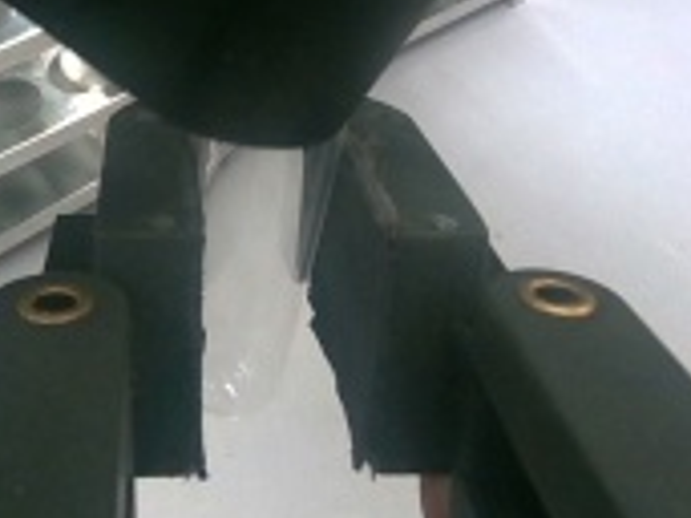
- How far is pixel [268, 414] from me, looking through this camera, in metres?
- The camera sees pixel [268, 414] at a depth of 0.211 m.
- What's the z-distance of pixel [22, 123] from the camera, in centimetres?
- Seen from the camera, pixel [22, 123] lies at a depth of 20.3 cm.
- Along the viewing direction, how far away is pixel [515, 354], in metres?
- From the viewpoint of this photo, pixel [515, 354] is 0.073 m away.
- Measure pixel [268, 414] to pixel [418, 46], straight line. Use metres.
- A straight line from pixel [268, 414] to pixel [418, 46] would be 0.138 m long.
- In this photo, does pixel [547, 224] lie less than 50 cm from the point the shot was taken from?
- Yes
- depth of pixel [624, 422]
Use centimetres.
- Pixel [624, 422] has a depth from the camera of 6.6 cm.
